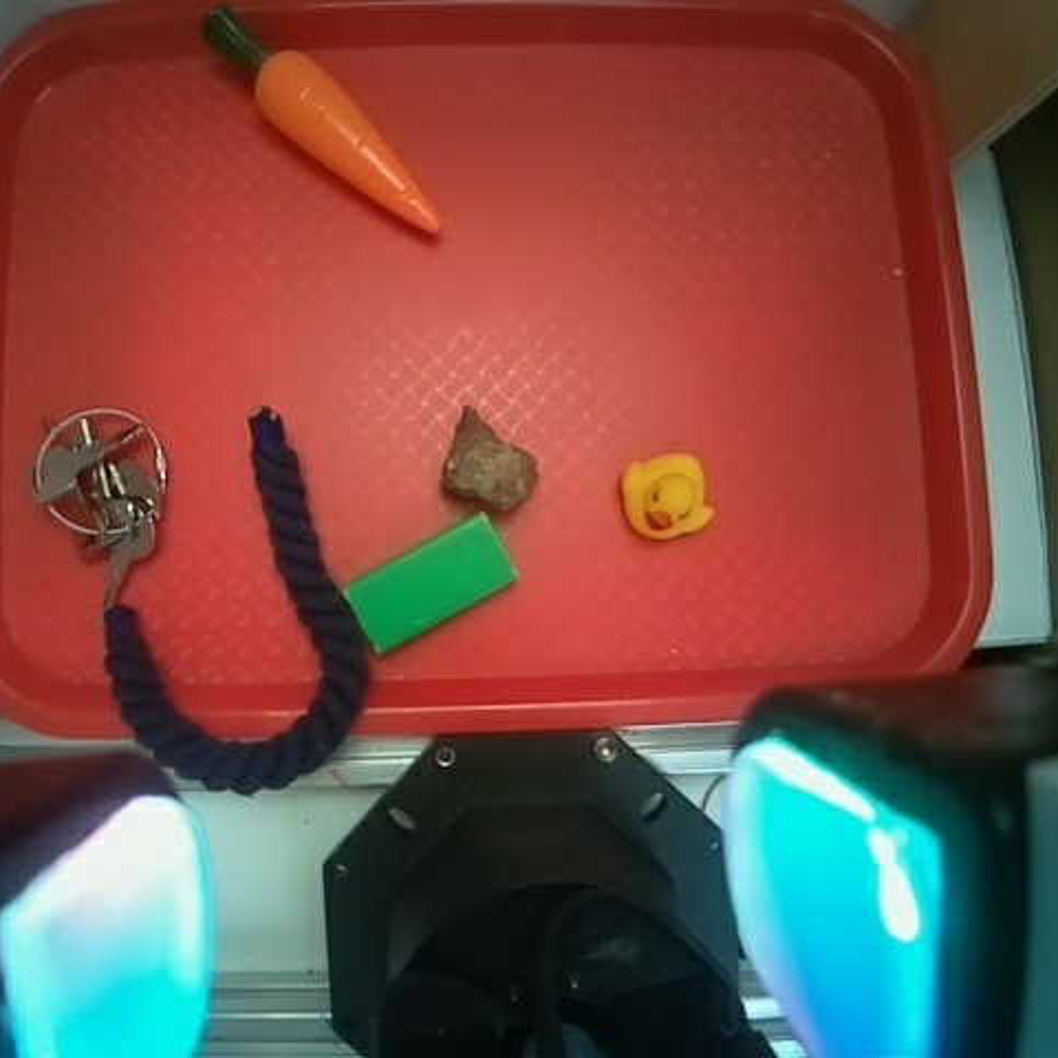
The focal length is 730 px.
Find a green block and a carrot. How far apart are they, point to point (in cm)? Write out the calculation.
Green block: at (433, 585), depth ≈ 28.3 cm
Carrot: at (344, 122), depth ≈ 28.5 cm
Offset across the image ≈ 18.8 cm
Depth offset = 28.5 - 28.3 = 0.2 cm
Distance = √(offset across the image² + depth offset²) = √(18.8² + 0.2²) = 18.8 cm
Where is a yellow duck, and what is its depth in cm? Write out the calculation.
Pixel: (666, 497)
Edges: (655, 456), (674, 538)
Span in pixels = √((674 - 655)² + (538 - 456)²) = 84 px
Physical span ≈ 3.4 cm
Depth = focal length · physical span / span in pixels = 730 · 3.4 / 84 = 29.5 cm
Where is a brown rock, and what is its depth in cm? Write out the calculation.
Pixel: (490, 463)
Edges: (450, 448), (539, 482)
Span in pixels = √((539 - 450)² + (482 - 448)²) = 95 px
Physical span ≈ 3.7 cm
Depth = focal length · physical span / span in pixels = 730 · 3.7 / 95 = 28.4 cm
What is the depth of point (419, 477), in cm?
29.6
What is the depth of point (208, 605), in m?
0.291
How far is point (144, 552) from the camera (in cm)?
28.8
